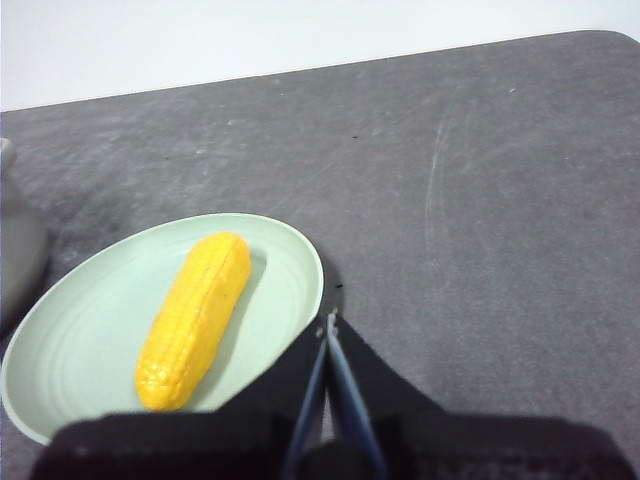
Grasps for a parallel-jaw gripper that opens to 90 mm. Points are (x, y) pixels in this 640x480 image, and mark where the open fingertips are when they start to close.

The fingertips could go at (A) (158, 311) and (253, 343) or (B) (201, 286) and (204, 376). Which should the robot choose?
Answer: A

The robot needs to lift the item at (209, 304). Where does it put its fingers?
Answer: [[134, 352], [254, 351]]

